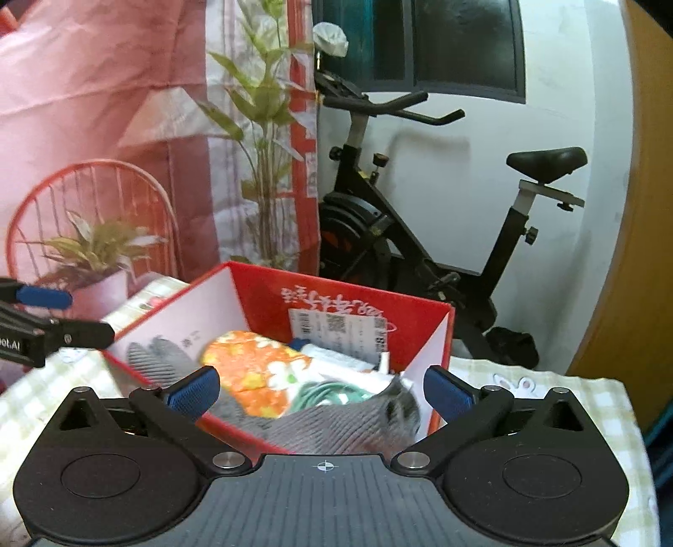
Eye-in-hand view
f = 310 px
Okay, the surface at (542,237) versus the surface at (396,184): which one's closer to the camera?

surface at (542,237)

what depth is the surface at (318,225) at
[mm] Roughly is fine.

1068

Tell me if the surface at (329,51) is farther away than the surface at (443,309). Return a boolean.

True

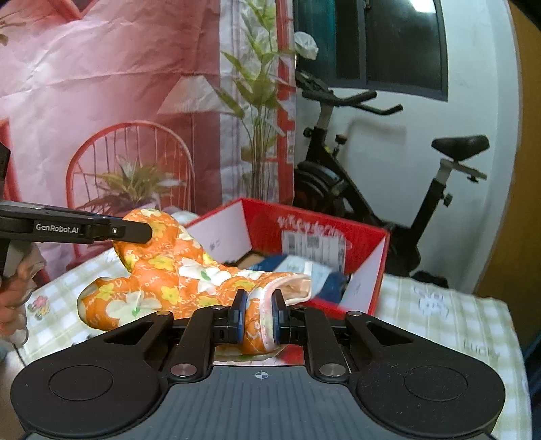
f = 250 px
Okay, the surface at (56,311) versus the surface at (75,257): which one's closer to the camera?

surface at (56,311)

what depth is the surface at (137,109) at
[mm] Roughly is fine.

578

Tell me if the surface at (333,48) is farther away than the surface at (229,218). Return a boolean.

True

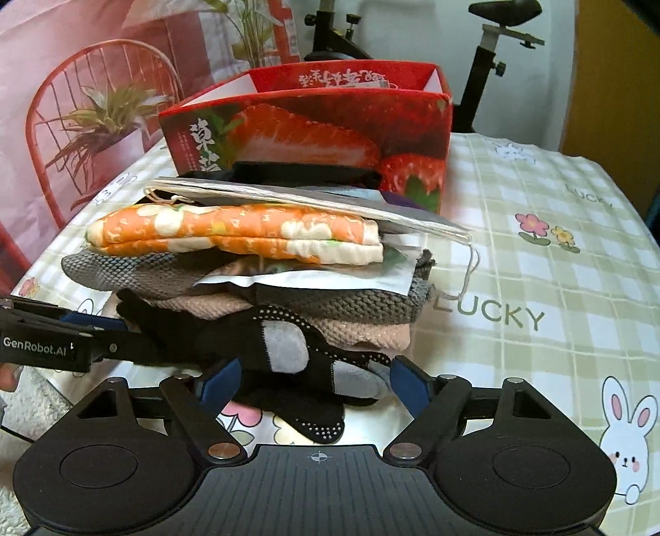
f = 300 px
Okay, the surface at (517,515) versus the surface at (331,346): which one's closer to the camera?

surface at (517,515)

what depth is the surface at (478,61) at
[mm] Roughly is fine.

670

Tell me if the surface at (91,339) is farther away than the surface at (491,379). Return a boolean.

False

